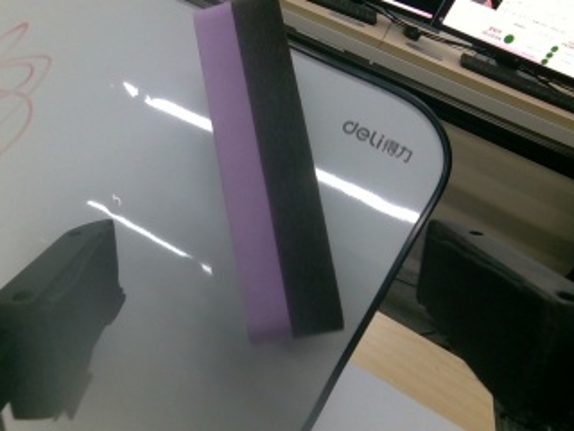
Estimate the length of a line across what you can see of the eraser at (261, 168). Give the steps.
Actual span ≈ 2.7 cm
Edge pixels: (222, 176), (310, 160)
Span in the image = √((310 - 222)² + (176 - 160)²) = 89 px
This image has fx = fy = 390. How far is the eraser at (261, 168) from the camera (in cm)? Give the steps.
Depth = focal length · actual span / span in the image = 390 · 2.7 / 89 = 11.8 cm
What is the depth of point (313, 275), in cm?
11.1
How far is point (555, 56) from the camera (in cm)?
119.1
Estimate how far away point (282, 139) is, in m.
0.12
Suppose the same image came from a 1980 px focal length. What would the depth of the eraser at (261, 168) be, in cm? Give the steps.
Depth = focal length · actual span / span in the image = 1980 · 2.7 / 89 = 60.1 cm
